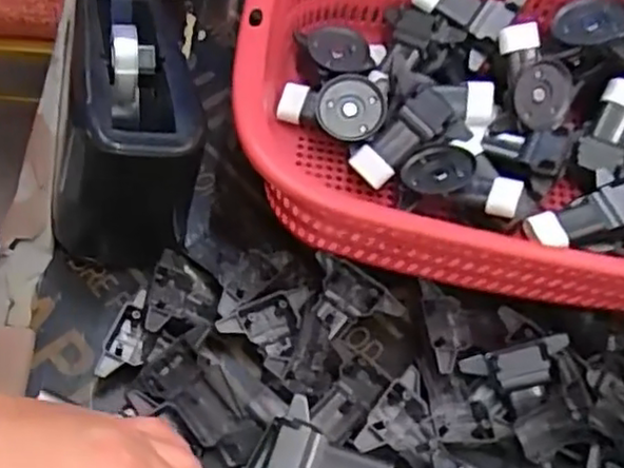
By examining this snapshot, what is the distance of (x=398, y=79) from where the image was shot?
0.48 m

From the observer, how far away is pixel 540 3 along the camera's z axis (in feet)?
1.75

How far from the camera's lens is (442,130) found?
461 millimetres

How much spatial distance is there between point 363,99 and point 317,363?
0.17m

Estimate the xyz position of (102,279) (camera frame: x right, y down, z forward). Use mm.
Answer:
(-127, 28, 416)

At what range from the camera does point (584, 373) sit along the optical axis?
43.5cm

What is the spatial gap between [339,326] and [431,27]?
213mm

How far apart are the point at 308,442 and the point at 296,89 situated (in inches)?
9.37

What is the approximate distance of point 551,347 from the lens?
1.394ft

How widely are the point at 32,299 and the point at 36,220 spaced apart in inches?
1.89

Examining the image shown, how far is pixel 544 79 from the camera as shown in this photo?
19.69 inches

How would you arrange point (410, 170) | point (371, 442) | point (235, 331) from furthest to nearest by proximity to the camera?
1. point (410, 170)
2. point (235, 331)
3. point (371, 442)

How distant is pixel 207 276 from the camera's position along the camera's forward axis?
427 mm

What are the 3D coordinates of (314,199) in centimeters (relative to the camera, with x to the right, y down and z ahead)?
(-0.1, -1.6, 36.8)

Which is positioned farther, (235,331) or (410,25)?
(410,25)

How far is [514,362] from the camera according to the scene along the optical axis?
0.42 metres

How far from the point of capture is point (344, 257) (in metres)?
0.44

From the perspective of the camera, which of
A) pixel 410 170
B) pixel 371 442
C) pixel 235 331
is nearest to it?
pixel 371 442

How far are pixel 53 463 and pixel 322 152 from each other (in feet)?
0.97

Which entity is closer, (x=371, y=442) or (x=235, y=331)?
(x=371, y=442)

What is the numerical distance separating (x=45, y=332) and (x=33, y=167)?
0.370 feet

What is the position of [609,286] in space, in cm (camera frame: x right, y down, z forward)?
(15.4, 3.0, 42.6)
